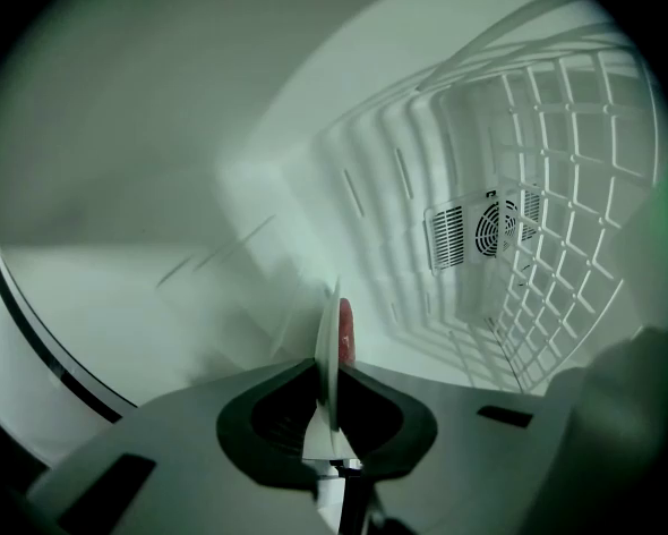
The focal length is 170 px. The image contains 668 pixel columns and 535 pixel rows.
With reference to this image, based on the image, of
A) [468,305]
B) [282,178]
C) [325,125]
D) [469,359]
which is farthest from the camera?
[468,305]

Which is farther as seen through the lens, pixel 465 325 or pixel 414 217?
pixel 465 325

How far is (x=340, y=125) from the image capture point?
139 mm

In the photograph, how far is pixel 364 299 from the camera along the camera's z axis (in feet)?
0.896

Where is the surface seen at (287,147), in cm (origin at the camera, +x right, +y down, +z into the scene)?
(-4.4, -11.8, 14.7)

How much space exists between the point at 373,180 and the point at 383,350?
28.9 centimetres

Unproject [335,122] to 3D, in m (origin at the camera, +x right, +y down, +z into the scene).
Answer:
(0.004, -0.137, 0.136)

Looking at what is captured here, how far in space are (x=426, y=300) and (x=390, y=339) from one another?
107 mm

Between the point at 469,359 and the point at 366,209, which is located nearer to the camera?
the point at 366,209

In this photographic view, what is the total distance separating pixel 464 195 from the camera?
17.4 cm

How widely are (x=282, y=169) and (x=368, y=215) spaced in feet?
0.358

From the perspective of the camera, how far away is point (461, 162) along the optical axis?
154 mm

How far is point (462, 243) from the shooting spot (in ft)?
0.681

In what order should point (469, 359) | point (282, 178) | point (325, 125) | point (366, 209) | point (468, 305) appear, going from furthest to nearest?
1. point (468, 305)
2. point (469, 359)
3. point (366, 209)
4. point (282, 178)
5. point (325, 125)

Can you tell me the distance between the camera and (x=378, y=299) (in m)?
0.272

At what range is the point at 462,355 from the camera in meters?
0.232

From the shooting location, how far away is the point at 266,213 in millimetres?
143

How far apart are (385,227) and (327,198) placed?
77mm

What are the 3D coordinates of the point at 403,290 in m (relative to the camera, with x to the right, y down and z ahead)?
(0.110, 0.036, 0.260)

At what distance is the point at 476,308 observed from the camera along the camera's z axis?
0.265 metres

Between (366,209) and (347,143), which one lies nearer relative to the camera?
(347,143)

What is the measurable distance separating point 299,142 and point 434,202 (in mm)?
162

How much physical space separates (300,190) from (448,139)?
6.77 inches
